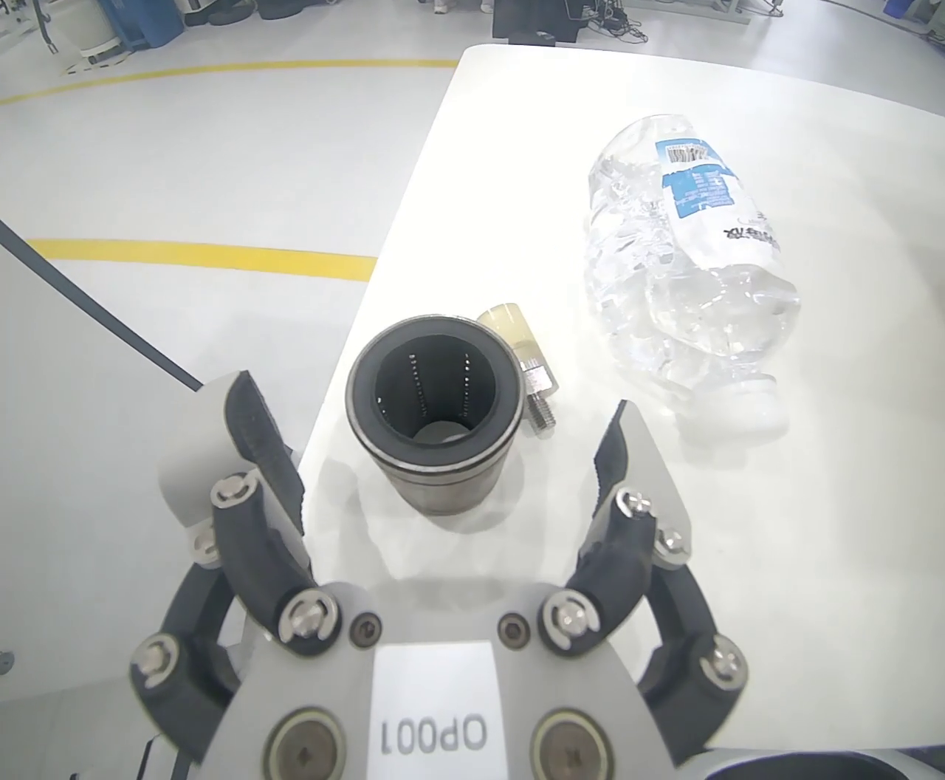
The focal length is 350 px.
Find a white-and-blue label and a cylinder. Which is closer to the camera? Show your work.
White-and-blue label: pixel (694, 171), depth ≈ 16.6 cm
Cylinder: pixel (434, 397), depth ≈ 14.0 cm
Comparison: 14.0 < 16.6
Closer: cylinder
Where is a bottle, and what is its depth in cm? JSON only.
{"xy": [694, 299], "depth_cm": 14.7}
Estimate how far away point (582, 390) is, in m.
0.17
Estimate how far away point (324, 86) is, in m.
1.68
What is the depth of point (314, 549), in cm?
14.3
